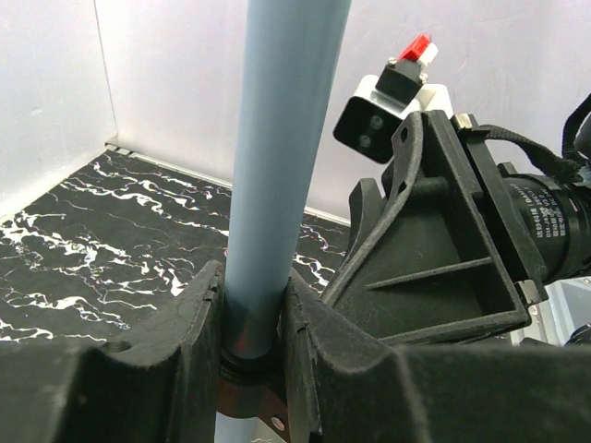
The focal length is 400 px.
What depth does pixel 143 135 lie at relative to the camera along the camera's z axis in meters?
0.745

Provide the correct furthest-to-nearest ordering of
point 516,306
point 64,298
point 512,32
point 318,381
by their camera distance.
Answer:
point 512,32
point 64,298
point 516,306
point 318,381

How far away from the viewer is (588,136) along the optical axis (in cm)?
19.9

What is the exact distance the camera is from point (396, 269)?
0.161 meters

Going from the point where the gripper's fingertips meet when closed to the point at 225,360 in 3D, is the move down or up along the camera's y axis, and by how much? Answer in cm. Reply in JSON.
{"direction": "down", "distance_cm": 2.3}

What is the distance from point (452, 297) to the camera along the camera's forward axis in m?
0.159

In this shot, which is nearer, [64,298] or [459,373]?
[459,373]

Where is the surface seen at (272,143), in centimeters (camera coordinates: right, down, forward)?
(-0.5, -1.6, 8.3)

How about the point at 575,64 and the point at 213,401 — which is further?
the point at 575,64

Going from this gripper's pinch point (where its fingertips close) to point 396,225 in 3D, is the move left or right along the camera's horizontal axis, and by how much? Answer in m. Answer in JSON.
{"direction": "right", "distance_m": 0.058}

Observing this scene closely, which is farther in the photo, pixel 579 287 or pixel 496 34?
pixel 579 287

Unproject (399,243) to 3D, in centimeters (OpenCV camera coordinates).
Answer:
(4.2, 0.9, 16.6)

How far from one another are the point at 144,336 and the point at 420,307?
0.110 meters

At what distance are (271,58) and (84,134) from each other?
2.365 ft

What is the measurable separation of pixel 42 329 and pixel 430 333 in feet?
1.439

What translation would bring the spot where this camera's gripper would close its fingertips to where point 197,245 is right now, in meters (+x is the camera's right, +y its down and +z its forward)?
(-0.127, 0.015, 0.422)

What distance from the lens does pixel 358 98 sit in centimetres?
22.9

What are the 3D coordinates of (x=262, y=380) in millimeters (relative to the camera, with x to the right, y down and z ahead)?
(-10, 49, 120)

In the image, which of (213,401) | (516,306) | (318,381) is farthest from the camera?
(516,306)

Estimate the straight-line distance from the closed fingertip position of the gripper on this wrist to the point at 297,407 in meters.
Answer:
0.065

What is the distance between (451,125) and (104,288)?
447 millimetres

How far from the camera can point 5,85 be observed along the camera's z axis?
50.8 cm

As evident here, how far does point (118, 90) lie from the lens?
2.310ft

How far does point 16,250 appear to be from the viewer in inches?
19.66

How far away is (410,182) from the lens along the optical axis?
171 mm

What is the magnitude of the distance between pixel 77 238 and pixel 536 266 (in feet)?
1.795

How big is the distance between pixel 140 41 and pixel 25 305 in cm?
44.7
